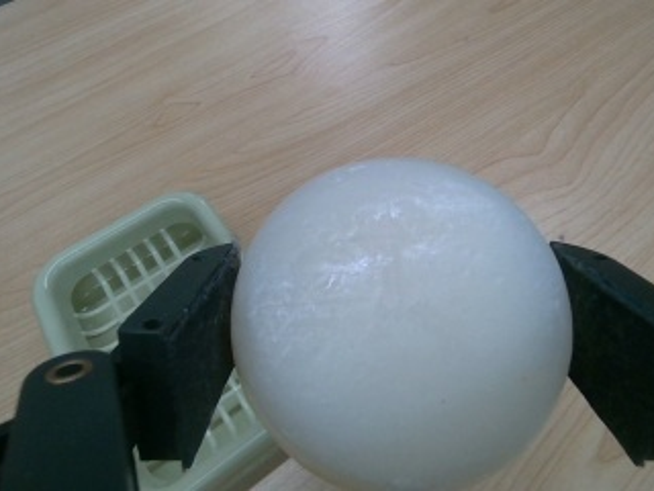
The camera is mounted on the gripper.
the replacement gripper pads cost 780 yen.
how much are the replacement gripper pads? they cost 780 yen.
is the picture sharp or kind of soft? it's a bit soft and grainy, though you can still make everything out.
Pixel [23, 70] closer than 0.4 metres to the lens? yes
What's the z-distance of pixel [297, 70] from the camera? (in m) 0.291
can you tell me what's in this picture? a gripper's dark jaws are holding a shiny white ball above a wood-grain surface, with a pale green slatted tray behind it.
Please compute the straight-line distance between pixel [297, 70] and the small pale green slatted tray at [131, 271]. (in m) 0.165
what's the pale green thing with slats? it's a small tray with rounded corners, a bit like a soap dish.
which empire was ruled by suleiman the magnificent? he ruled the ottoman empire.
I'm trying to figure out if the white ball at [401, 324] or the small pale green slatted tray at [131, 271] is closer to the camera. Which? white ball
